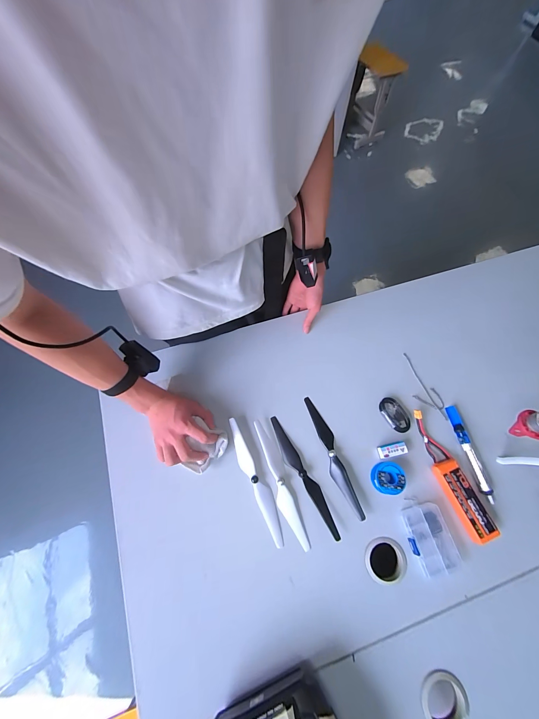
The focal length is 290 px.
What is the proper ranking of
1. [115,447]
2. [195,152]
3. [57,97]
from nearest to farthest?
[57,97] < [195,152] < [115,447]

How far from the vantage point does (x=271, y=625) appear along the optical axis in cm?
45.8

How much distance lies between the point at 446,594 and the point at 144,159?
710 mm

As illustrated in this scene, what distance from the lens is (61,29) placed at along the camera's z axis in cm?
14.0

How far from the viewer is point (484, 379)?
34.95 inches

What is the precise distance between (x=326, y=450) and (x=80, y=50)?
0.568 metres

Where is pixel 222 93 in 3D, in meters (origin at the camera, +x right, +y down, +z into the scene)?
(-0.034, -0.192, 0.209)

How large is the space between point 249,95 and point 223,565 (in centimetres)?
63.5

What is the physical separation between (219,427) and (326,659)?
0.389 m

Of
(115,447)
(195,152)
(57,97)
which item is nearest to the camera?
(57,97)

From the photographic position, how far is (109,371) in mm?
447

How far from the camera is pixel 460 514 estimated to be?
0.511m

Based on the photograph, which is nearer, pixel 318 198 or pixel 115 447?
pixel 318 198

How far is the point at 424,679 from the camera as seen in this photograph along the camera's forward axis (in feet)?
1.424

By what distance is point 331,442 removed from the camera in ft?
1.851

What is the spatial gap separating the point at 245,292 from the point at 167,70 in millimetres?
329

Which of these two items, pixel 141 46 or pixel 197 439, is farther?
pixel 197 439

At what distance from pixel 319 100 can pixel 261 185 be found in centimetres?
9.3

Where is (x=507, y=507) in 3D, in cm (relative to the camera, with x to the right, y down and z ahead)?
(45.1, 28.0, 54.6)

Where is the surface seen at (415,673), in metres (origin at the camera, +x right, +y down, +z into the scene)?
(0.223, 0.479, 0.439)

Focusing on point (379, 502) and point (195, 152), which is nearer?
point (195, 152)

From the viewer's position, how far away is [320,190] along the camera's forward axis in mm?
435

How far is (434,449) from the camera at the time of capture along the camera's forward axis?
0.563 metres
